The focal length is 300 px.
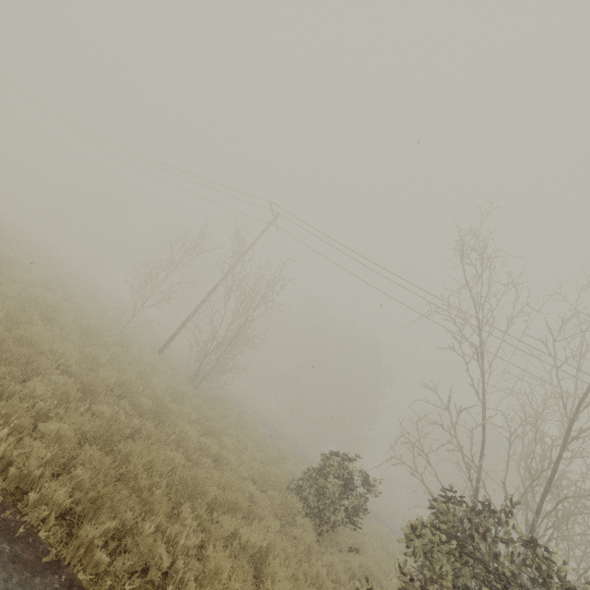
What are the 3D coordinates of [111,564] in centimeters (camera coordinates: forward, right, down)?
(368, -230, 337)

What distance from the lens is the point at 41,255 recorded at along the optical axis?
2125 centimetres

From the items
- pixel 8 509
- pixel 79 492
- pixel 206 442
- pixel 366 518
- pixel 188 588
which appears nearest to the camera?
pixel 8 509

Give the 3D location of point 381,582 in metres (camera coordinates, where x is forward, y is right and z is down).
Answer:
(8.22, 2.40, 8.00)

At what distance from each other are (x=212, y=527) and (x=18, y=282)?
39.1 feet

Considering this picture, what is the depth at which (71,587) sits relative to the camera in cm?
315

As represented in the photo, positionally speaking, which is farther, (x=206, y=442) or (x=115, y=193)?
(x=115, y=193)

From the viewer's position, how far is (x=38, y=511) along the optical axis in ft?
11.5

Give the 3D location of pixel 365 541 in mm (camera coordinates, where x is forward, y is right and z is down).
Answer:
(9930, 2374, 8301)

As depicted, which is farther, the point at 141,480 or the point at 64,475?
the point at 141,480

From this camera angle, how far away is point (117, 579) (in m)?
3.56

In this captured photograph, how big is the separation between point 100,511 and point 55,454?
3.74 feet

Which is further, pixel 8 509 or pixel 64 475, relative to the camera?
pixel 64 475

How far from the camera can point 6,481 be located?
143 inches

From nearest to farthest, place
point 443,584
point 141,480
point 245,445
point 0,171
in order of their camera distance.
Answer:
point 141,480
point 443,584
point 245,445
point 0,171

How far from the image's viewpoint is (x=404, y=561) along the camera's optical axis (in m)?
5.53
